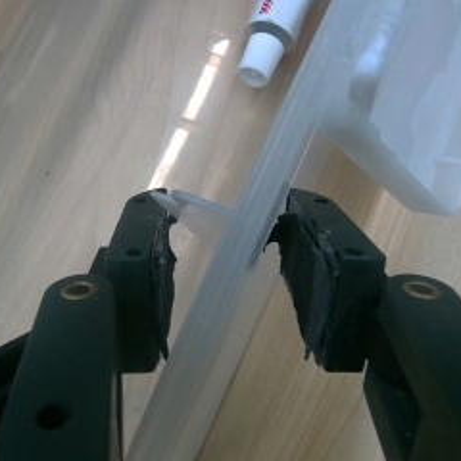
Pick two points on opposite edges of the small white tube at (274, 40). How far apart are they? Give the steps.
Real size ≈ 1.7 cm
Endpoints: (253, 33), (292, 47)
Size in the image = √((292 - 253)² + (47 - 33)²) = 41 px
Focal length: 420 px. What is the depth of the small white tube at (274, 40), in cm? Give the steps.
Distance = focal length × real size / size in the image = 420 × 1.7 / 41 = 17.4 cm
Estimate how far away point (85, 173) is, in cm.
19.2
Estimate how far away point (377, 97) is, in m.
0.08
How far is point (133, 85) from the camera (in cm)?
19.7
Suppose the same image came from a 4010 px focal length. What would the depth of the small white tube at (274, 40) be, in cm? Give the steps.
Distance = focal length × real size / size in the image = 4010 × 1.7 / 41 = 166.3 cm
